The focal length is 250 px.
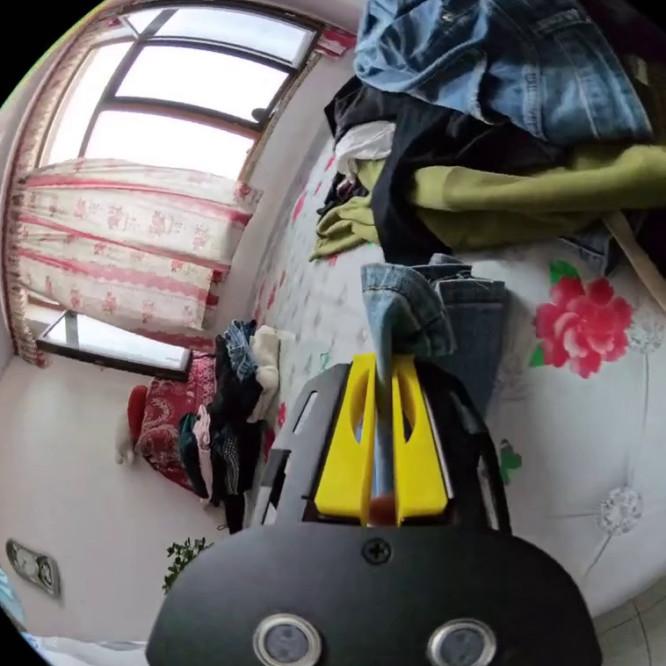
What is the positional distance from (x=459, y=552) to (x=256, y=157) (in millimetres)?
1752

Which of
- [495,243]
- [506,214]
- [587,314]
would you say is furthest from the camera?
[495,243]

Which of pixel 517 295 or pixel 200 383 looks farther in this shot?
pixel 200 383

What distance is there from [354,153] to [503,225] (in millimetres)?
333

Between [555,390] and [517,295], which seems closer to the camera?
[555,390]

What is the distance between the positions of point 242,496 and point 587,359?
125.2 cm

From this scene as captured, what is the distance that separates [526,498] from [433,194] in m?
0.255

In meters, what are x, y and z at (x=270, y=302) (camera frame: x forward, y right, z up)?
(1.189, -0.306, 0.149)

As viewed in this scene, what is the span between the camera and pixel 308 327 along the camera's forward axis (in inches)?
23.55

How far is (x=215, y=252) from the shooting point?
1.492 metres

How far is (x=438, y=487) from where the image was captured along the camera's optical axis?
2.14 inches

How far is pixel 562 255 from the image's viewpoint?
0.436 feet

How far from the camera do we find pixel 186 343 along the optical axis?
1796mm

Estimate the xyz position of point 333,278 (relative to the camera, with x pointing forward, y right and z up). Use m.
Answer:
(0.529, -0.001, 0.116)

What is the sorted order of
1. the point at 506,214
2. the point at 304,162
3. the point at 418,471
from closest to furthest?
the point at 418,471
the point at 506,214
the point at 304,162

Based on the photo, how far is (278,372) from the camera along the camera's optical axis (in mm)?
762

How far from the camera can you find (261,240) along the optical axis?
62.02 inches

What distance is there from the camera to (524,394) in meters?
0.143

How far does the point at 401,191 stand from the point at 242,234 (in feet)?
5.006

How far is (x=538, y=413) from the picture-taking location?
129 millimetres

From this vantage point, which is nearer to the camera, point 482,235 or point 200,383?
point 482,235

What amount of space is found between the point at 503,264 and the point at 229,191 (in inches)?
71.39

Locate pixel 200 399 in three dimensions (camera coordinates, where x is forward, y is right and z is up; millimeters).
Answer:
(1475, -880, -408)
